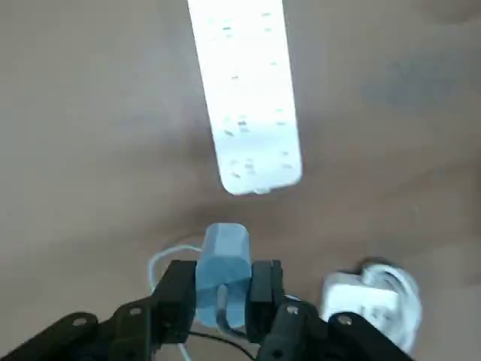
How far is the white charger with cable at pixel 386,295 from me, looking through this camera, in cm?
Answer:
The depth is 31.9 cm.
